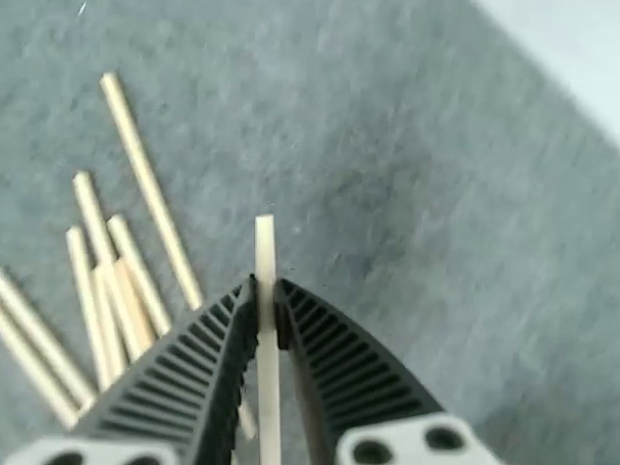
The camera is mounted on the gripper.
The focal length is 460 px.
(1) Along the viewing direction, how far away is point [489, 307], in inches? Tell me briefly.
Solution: Point [489, 307] is at a depth of 10.7in.
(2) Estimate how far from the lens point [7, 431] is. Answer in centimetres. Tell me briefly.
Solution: Seen from the camera, point [7, 431] lies at a depth of 20.8cm.
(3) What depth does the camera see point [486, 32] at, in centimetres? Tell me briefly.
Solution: Point [486, 32] appears at a camera distance of 24.5cm.
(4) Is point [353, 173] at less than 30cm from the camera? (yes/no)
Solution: Yes.
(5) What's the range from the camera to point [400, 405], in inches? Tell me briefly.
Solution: From where the picture was taken, point [400, 405] is about 3.4in away.
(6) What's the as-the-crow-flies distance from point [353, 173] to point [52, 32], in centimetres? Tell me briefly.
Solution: The segment joining point [353, 173] and point [52, 32] has a length of 15.1cm.
